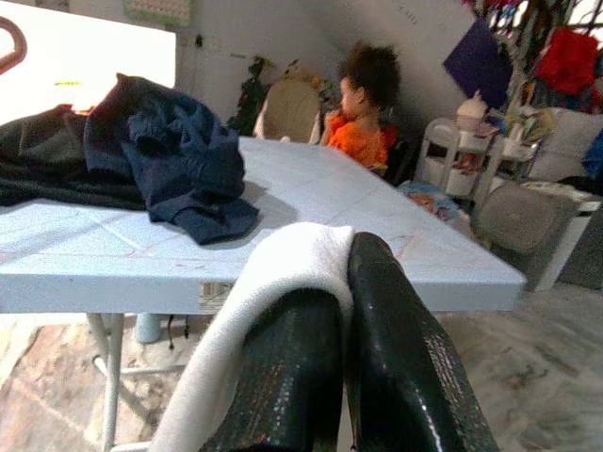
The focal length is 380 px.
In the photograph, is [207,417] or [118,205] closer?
[207,417]

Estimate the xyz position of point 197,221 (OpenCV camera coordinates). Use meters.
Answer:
(-0.114, 0.001, 0.422)

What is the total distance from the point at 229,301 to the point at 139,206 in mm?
436

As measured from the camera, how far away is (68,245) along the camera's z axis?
360mm

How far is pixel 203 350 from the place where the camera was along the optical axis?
6.8 centimetres

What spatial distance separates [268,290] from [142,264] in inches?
12.73

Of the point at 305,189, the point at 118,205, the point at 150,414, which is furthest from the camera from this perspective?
the point at 150,414

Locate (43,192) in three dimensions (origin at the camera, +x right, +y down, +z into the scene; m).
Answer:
(-0.302, -0.033, 0.450)

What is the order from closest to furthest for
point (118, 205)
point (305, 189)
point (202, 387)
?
point (202, 387), point (118, 205), point (305, 189)

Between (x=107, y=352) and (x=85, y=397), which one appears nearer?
(x=107, y=352)

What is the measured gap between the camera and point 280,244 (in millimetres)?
85

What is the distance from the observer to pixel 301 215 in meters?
0.543

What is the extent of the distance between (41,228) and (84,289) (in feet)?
0.300

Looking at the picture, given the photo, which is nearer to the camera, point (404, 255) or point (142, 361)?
point (404, 255)

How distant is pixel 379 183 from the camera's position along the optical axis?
0.793m

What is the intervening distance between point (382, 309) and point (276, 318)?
0.70 inches

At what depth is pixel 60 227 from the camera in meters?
0.389

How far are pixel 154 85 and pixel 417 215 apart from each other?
0.442m

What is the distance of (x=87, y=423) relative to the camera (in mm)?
997

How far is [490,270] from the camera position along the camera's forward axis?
46.2 centimetres

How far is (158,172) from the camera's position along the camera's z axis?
0.450 meters

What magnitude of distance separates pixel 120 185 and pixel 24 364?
101.2cm

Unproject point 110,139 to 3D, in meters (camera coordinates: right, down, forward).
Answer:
(-0.237, -0.101, 0.477)
